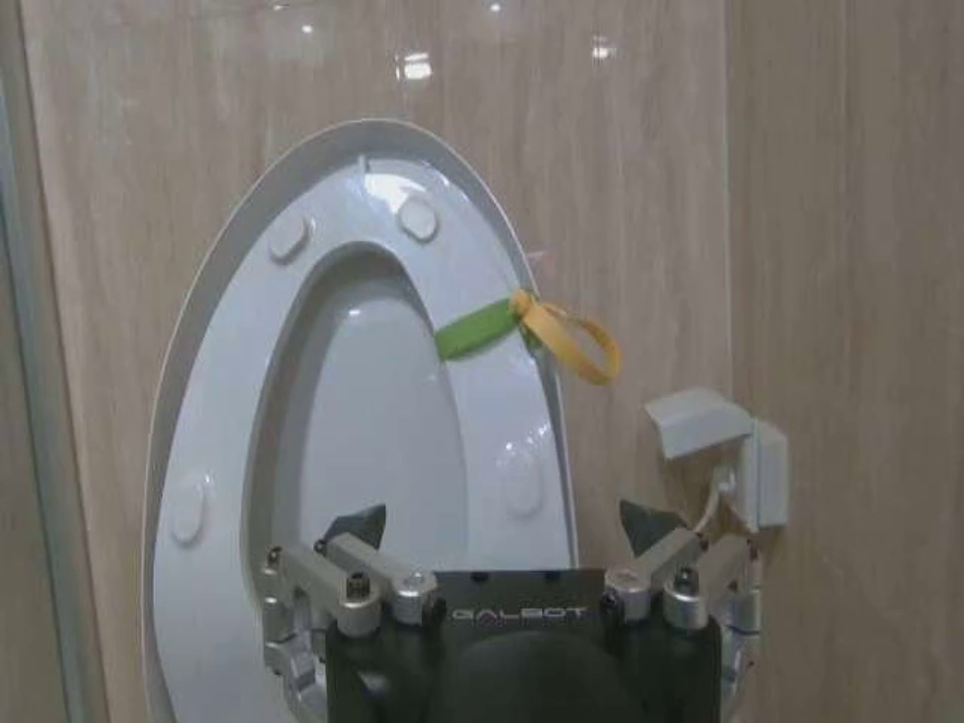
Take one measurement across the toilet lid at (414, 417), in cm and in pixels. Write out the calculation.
Actual size ≈ 37.3 cm
Endpoints: (152, 428), (561, 411)
Size in pixels = √((561 - 152)² + (428 - 411)²) = 409 px
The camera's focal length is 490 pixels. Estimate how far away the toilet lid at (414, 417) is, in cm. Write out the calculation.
Depth = focal length × actual size / size in pixels = 490 × 37.3 / 409 = 44.7 cm
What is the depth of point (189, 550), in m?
0.428
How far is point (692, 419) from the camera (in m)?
0.636
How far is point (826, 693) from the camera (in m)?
0.560
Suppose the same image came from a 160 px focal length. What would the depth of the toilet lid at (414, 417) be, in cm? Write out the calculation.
Depth = focal length × actual size / size in pixels = 160 × 37.3 / 409 = 14.6 cm
